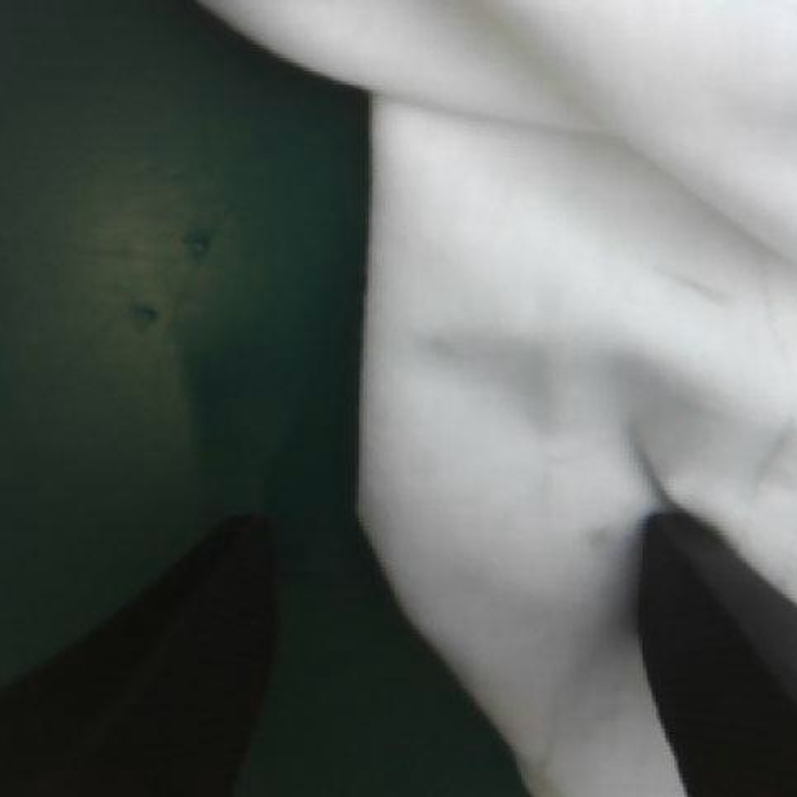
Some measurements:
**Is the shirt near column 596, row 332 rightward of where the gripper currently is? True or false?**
True

